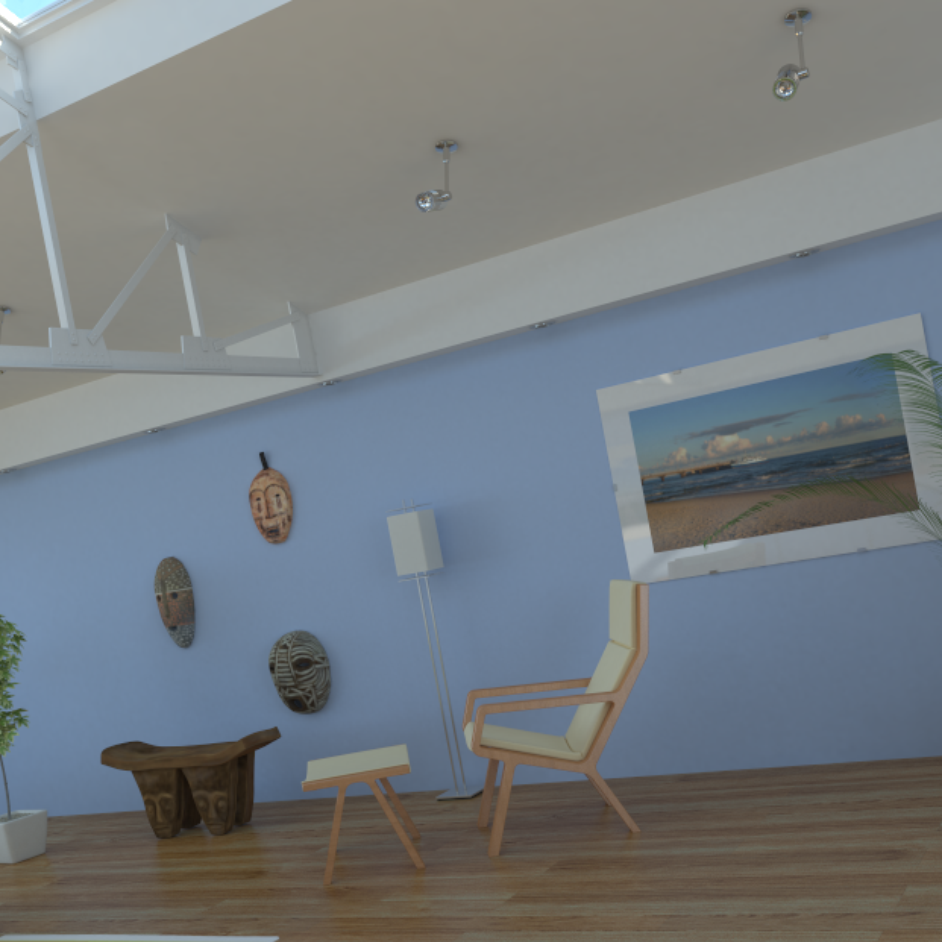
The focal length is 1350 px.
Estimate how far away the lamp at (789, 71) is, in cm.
468.7
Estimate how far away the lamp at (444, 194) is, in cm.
545.9
